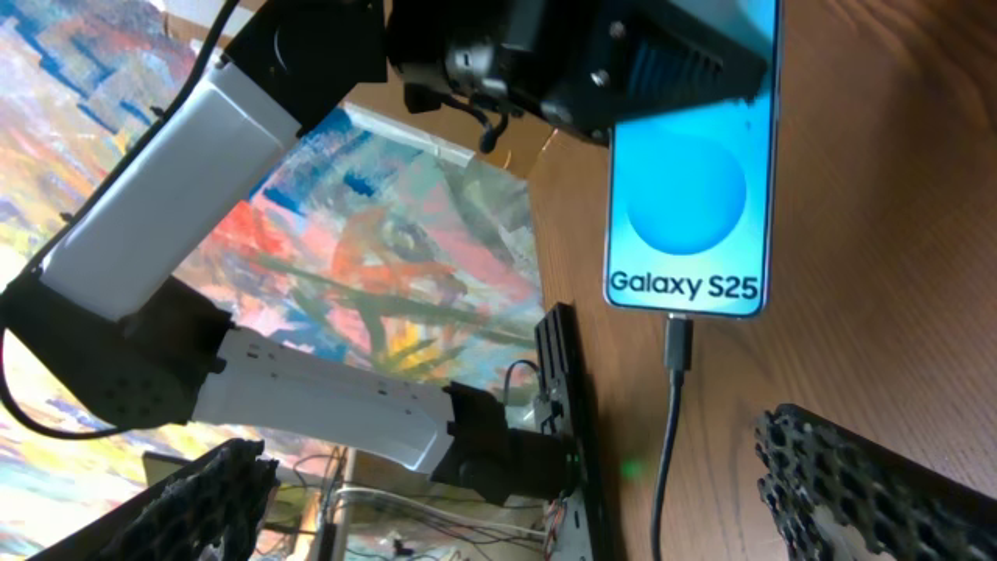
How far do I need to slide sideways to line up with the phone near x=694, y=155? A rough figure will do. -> The lateral move that lines the hand up with the phone near x=694, y=155 is 8 cm to the right.
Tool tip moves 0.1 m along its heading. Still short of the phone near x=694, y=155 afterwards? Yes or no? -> Yes
